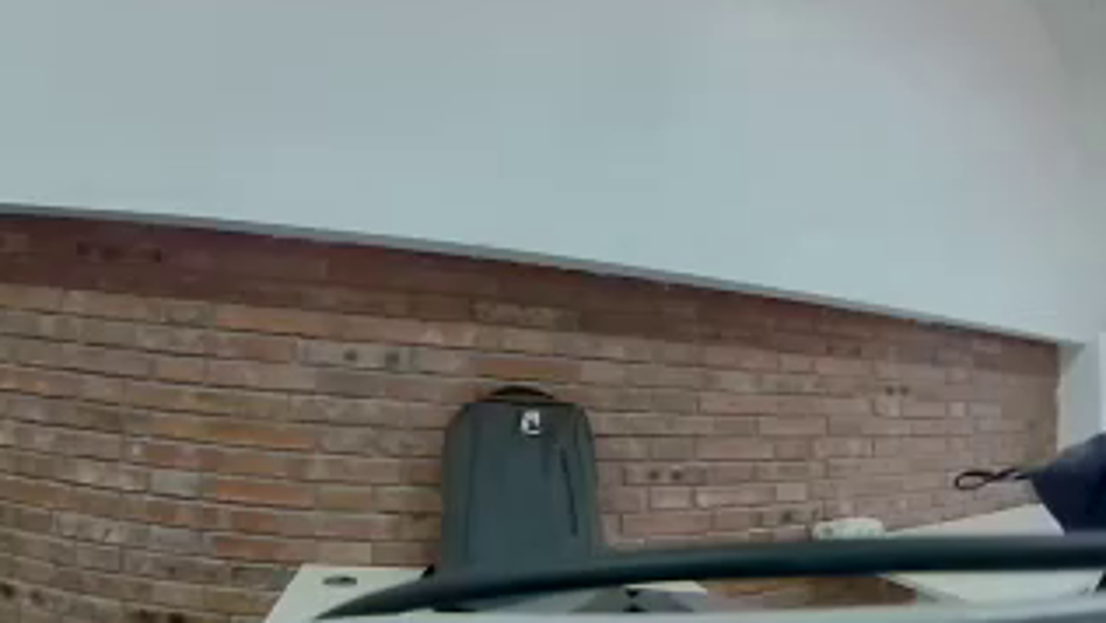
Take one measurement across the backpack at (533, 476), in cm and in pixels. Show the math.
True size ≈ 28.3 cm
Edge pixels: (442, 480), (596, 474)
Apparent size = sqrt((596 - 442)^2 + (480 - 474)^2) = 154 px
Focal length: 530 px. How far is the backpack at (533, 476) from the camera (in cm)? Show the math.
Distance = focal length * true size / apparent size = 530 * 28.3 / 154 = 97.4 cm
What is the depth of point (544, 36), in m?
1.039
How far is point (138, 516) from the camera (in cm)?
84.3
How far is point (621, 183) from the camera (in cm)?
107.3
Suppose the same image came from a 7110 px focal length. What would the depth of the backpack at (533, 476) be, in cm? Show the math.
Distance = focal length * true size / apparent size = 7110 * 28.3 / 154 = 1306.6 cm
